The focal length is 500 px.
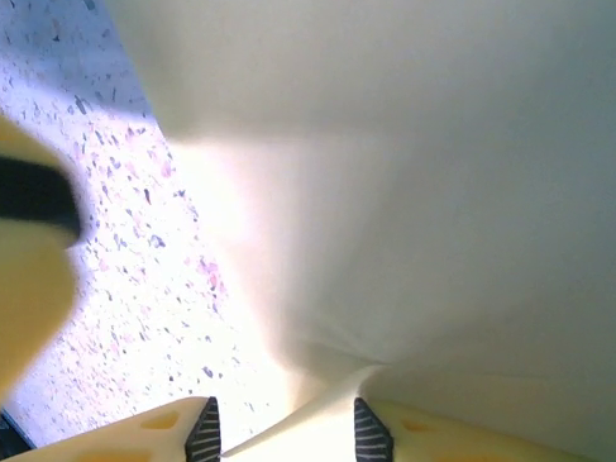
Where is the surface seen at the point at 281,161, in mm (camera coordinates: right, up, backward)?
(-5, 12, -83)

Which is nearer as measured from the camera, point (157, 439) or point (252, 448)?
point (157, 439)

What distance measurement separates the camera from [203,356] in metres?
0.126

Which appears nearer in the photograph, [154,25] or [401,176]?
[401,176]

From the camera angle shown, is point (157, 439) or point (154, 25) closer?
point (157, 439)

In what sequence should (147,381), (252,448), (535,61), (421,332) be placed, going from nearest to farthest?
1. (535,61)
2. (421,332)
3. (252,448)
4. (147,381)

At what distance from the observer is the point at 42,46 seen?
0.121 m

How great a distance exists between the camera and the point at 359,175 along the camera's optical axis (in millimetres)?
74

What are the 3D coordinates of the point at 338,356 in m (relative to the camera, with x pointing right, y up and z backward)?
(0.006, -0.023, -0.092)

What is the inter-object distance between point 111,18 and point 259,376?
0.083 metres

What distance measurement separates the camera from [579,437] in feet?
0.218

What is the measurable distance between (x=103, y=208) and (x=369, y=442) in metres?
0.093

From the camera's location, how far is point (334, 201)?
79mm

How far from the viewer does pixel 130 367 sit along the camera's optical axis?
0.162m

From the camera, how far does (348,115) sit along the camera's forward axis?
7.1 centimetres

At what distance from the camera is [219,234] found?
0.334 ft

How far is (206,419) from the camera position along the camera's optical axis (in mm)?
80

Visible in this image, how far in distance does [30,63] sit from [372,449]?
0.415 feet

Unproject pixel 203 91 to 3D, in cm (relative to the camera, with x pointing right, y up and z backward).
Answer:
(-1.9, 2.5, -8.9)

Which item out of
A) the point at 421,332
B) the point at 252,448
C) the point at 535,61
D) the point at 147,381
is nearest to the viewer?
the point at 535,61

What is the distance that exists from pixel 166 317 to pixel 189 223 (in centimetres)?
3.7

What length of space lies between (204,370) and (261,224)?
0.183 feet

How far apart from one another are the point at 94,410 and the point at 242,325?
0.142 meters
